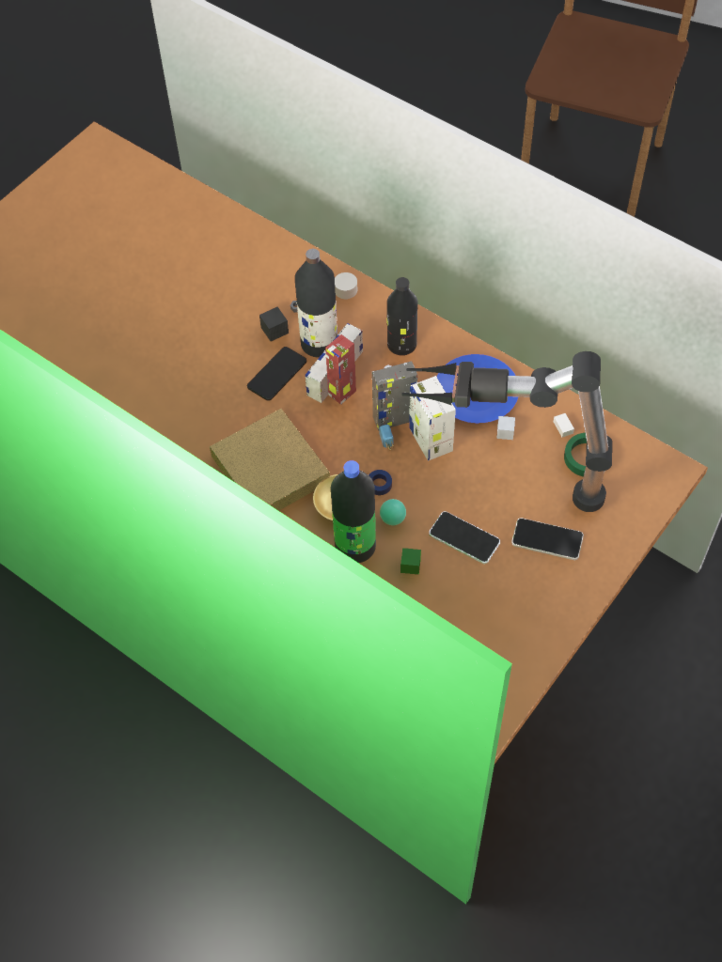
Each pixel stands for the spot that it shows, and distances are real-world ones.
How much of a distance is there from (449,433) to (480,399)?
332 mm

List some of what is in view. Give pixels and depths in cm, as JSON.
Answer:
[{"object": "box", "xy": [390, 395], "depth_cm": 295.8}, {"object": "ball", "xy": [393, 512], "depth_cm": 288.8}]

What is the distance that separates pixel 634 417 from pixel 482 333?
474 millimetres

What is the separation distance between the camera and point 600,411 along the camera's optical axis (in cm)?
265.5

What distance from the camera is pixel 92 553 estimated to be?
324.8cm

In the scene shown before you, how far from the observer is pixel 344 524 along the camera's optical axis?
2753 mm

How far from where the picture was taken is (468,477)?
299.2 centimetres

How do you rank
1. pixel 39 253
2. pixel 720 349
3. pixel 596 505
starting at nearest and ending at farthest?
pixel 596 505 < pixel 720 349 < pixel 39 253

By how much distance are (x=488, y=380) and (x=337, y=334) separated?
0.589 metres

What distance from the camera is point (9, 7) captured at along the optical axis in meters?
5.235

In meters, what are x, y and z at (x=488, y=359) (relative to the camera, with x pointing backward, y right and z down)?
(-3.142, 0.294, -0.281)

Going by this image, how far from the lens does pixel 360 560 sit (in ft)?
9.437

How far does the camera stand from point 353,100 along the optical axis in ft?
10.909

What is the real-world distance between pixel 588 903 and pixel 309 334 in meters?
1.575

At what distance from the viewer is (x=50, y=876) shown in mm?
3463

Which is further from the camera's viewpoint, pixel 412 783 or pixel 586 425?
pixel 412 783

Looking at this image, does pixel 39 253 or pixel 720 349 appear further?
pixel 39 253

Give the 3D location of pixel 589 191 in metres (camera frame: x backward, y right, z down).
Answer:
(-4.668, 0.785, -0.994)
